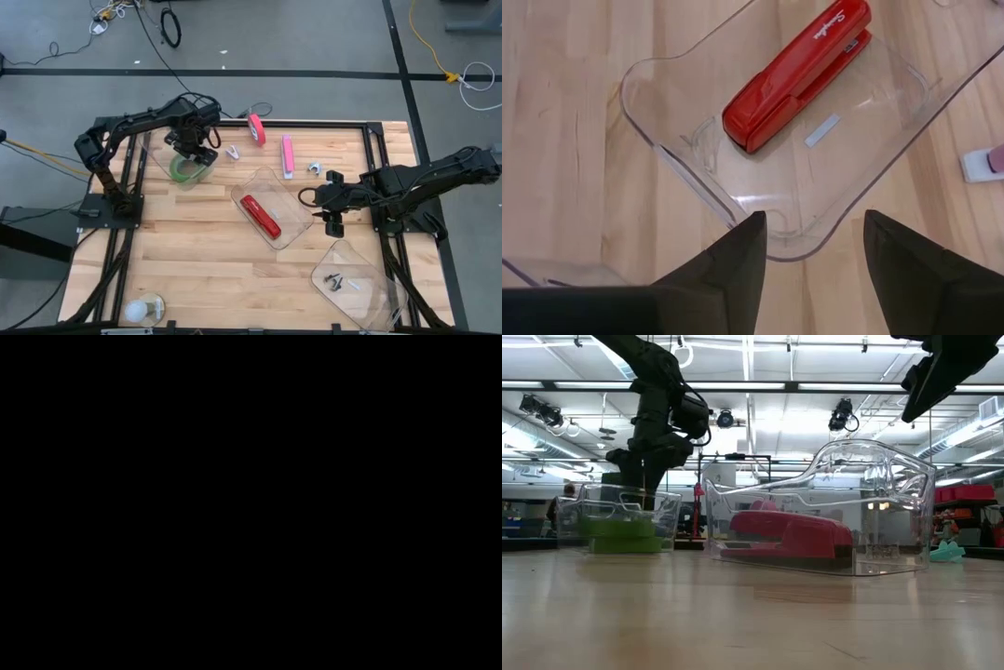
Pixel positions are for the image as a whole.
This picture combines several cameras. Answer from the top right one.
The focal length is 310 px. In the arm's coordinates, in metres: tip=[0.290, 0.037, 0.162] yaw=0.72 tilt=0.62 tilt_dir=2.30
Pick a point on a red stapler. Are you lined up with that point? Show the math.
Red stapler: at (796, 79)
Spot straight below the gripper: (801, 241)
Error right in the image: about -0.004 m
Error up in the image: about 0.132 m
Image right, in the arm's axes = (cos(yaw), sin(yaw)) = (cos(0.72), sin(0.72)) = (0.752, 0.659)
Image up, in the arm's axes = (-sin(yaw), cos(yaw)) = (-0.659, 0.752)
Move = error right * image right + error up * image up = -0.004 * (0.752, 0.659) + 0.132 * (-0.659, 0.752) = (-0.090, 0.097) m
New position = tip + move = (0.290, 0.037) + (-0.090, 0.097) = (0.200, 0.134) m
Distance to move = sqrt((-0.090)^2 + 0.097^2) = 0.132 m
Lined up (within 0.02 m)? 0.132 >= 0.02, so no
